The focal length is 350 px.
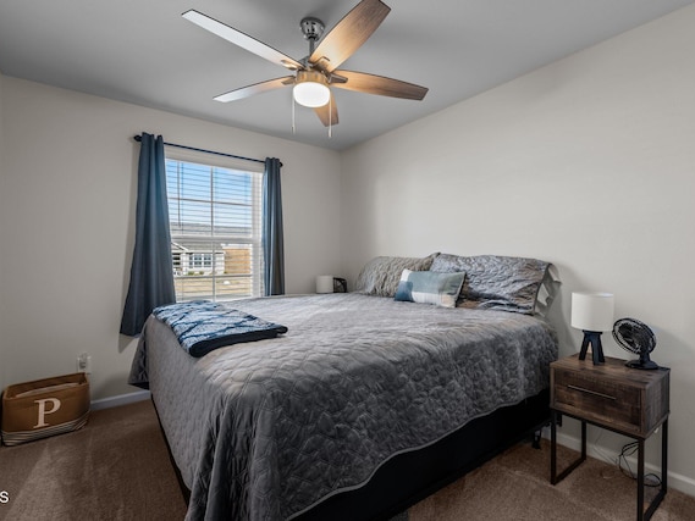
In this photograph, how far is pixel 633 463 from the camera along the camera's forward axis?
191 cm

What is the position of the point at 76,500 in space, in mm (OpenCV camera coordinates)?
(-1314, 1168, 1755)

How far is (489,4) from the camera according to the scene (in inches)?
70.0

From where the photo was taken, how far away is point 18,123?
2649mm

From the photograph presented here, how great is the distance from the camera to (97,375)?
2.94 metres

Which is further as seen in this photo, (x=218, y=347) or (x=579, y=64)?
(x=579, y=64)

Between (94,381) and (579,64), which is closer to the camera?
(579,64)

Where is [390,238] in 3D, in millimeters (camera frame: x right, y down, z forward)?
(450, -230, 3665)

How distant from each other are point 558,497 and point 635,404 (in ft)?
1.99

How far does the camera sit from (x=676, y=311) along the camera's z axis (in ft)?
5.90

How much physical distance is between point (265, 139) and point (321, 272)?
1610 mm

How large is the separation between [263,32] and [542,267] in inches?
88.5

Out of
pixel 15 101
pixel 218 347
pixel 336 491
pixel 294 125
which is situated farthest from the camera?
pixel 294 125

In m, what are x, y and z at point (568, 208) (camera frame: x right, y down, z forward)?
(1.44, -0.34, 2.25)

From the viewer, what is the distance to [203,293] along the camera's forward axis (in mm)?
3497

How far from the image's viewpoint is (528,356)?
1.96 meters

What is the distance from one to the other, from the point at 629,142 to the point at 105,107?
148 inches

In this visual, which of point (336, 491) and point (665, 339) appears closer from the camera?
point (336, 491)

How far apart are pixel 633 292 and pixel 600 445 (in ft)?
3.09

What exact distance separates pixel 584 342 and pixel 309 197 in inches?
122

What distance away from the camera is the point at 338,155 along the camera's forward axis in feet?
14.4

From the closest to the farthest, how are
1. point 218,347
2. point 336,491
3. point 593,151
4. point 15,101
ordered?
point 336,491, point 218,347, point 593,151, point 15,101

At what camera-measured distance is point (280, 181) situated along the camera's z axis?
383cm
